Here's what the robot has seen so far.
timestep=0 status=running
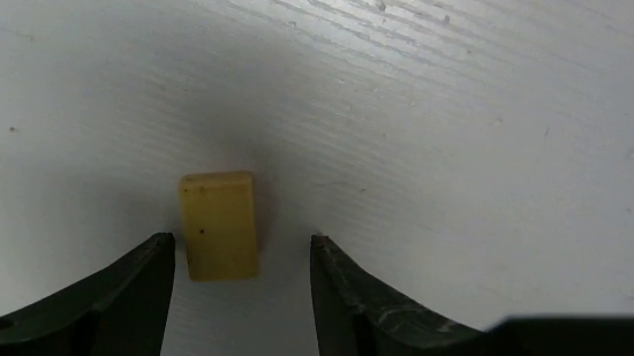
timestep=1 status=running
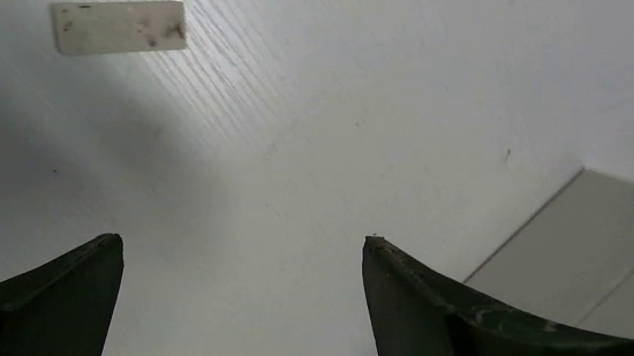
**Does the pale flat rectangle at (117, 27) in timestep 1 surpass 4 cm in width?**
No.

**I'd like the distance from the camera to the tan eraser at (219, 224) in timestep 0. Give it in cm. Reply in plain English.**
13.7 cm from the camera.

